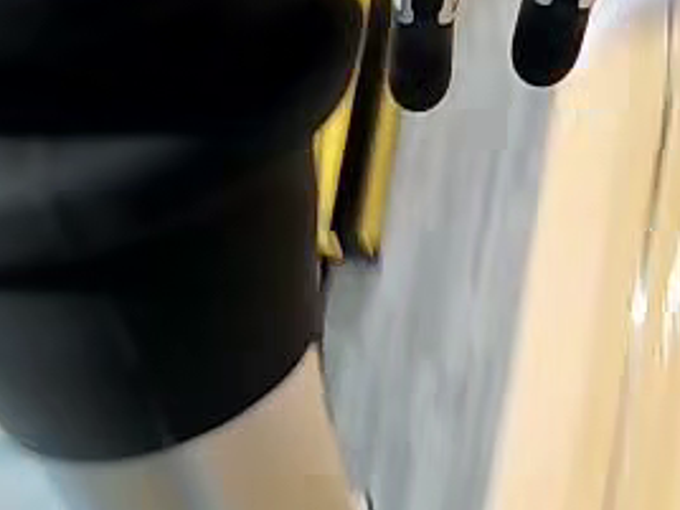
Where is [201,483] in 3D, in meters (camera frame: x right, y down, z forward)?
(-0.015, 0.025, 0.087)

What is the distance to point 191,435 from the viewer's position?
82 mm

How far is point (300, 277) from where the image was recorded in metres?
0.082

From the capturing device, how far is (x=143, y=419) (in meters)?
0.079

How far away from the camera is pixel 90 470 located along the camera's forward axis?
0.084 m

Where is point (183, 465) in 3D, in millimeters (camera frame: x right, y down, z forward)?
(-17, 23, 84)

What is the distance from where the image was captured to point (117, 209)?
0.062 metres

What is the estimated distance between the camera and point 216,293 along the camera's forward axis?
7.3 centimetres

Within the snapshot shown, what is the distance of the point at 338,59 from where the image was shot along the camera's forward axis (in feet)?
0.218

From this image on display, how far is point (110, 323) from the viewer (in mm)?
71

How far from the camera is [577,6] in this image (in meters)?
0.136

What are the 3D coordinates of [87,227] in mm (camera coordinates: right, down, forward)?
(-20, -2, 63)

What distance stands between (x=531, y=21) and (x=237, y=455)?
101mm
